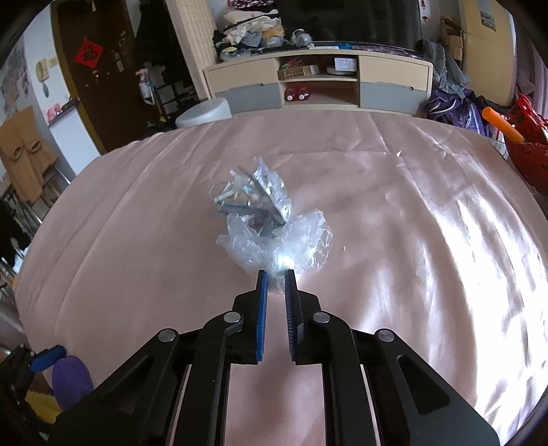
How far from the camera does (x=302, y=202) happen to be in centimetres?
18.4

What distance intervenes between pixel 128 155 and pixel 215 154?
0.894ft

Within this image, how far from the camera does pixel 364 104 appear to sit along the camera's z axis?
1.054m

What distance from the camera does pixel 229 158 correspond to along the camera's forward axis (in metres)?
0.257

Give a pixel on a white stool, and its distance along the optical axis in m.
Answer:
[202,113], 0.978 m

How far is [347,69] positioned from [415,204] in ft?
4.067

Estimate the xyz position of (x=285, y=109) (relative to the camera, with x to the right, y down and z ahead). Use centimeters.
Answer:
(7.7, -76.8, 124.9)

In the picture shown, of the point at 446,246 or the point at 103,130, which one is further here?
the point at 103,130

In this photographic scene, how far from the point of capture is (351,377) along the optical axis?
0.155ft

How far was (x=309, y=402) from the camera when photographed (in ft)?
0.277

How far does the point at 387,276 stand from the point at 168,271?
0.169 m

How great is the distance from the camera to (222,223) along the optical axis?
18.4cm

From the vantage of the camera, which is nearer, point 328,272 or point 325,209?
point 328,272

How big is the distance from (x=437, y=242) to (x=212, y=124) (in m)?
0.400

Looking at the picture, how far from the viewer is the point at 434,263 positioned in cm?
12.1

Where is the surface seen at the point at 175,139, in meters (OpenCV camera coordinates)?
(-0.186, -0.165, 0.348)

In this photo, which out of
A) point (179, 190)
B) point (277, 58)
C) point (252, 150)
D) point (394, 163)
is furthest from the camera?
point (277, 58)

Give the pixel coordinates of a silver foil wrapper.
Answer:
[263, 192]

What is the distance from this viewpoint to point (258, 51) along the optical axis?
1.097 meters
